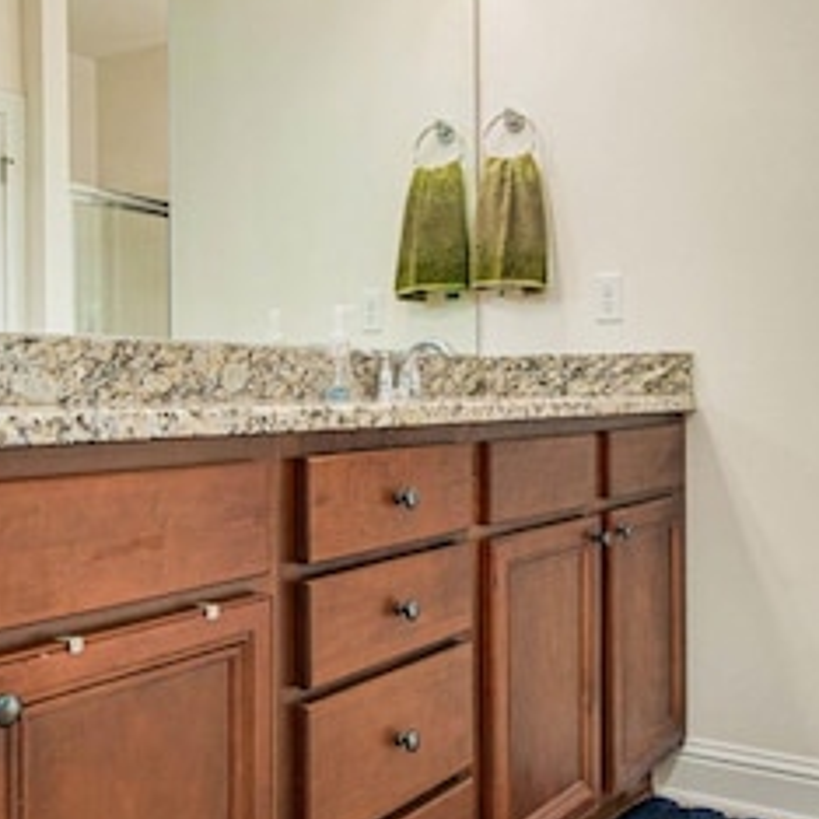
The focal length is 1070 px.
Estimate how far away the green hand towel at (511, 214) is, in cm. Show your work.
Edges: (516, 154), (511, 291)
Actual size ≈ 30.8 cm
Size in the image = √((516 − 511)² + (291 − 154)²) = 137 px
Depth = focal length × actual size / size in the image = 1070 × 30.8 / 137 = 240.6 cm
